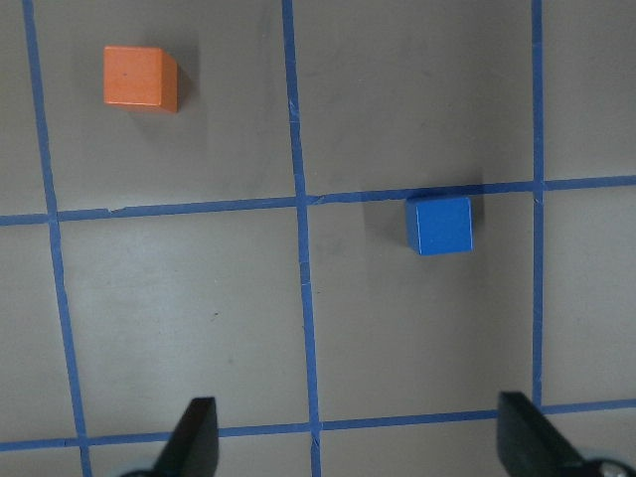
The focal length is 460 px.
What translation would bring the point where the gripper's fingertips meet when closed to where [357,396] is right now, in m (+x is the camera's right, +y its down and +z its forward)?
(0.027, 0.107, 0.324)

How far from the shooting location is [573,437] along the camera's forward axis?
19.52 inches

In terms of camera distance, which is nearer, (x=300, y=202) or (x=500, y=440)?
(x=500, y=440)

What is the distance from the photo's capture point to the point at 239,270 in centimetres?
46.5

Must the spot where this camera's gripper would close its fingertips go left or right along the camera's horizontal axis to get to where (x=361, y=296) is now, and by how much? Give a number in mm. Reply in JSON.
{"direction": "right", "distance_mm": 30}

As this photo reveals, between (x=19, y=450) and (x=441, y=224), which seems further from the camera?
(x=19, y=450)

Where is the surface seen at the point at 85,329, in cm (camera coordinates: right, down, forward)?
(-23.8, 9.2, 46.9)

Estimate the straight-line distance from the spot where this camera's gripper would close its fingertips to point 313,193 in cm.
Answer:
31.4

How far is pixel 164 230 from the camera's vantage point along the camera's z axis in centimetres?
45.8

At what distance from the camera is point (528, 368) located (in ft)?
1.589

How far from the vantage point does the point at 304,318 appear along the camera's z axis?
0.472 metres

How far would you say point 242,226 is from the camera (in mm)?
459

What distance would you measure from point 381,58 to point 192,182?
0.218m

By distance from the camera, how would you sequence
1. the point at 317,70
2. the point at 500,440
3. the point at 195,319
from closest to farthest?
the point at 500,440
the point at 317,70
the point at 195,319

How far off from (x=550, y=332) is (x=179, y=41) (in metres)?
0.469

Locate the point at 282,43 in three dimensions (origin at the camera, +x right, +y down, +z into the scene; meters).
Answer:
(-0.035, -0.185, 0.437)

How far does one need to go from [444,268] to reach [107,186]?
1.127 ft

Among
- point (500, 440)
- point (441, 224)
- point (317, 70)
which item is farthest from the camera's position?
point (317, 70)

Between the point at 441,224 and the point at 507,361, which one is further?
the point at 507,361

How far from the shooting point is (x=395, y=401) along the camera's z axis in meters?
0.486

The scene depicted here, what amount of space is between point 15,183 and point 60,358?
18.1 cm

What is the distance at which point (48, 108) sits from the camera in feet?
1.444

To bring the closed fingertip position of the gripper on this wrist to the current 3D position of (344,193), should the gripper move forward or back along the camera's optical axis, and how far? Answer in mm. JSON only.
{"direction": "forward", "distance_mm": 297}

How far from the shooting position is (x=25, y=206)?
45.2cm

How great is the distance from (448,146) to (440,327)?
0.601ft

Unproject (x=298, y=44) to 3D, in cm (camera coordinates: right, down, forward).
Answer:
(-2.0, -18.4, 43.8)

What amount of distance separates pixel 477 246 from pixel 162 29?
1.215 ft
